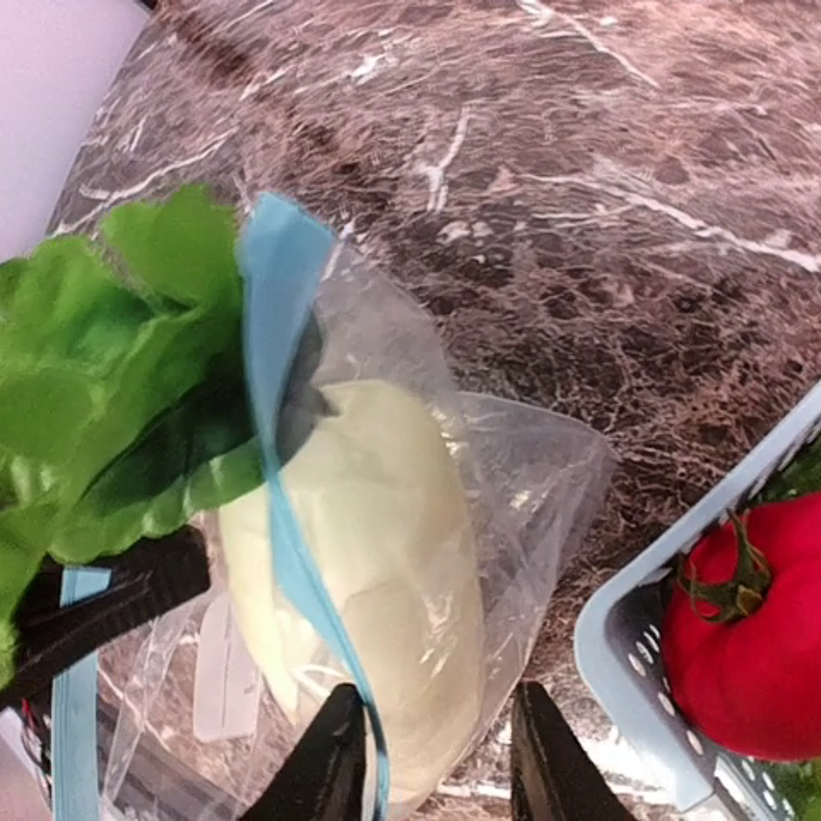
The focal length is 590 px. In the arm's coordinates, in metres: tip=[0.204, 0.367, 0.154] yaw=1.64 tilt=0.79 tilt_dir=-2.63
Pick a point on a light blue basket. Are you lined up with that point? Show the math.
Light blue basket: at (618, 671)
Where the gripper would land if it went straight down: (583, 620)
Offset right in the image ~ 0.024 m
Offset up in the image ~ -0.005 m
Image right, in the arm's axes = (cos(yaw), sin(yaw)) = (cos(1.64), sin(1.64)) = (-0.069, 0.998)
Image up, in the arm's axes = (-sin(yaw), cos(yaw)) = (-0.998, -0.069)
Move = offset right * image right + offset up * image up = 0.024 * (-0.069, 0.998) + (-0.005) * (-0.998, -0.069) = (0.003, 0.024) m
Goal = tip + move = (0.204, 0.367) + (0.003, 0.024) = (0.207, 0.391) m
Length of the move = sqrt(0.003**2 + 0.024**2) = 0.024 m
Lined up (within 0.02 m)? 0.024 >= 0.02, so no
